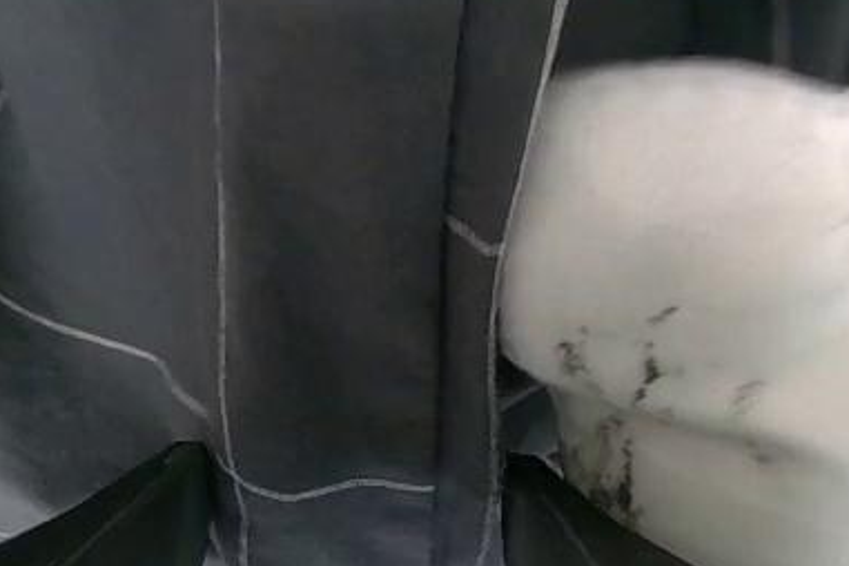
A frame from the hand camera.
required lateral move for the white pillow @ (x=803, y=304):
right
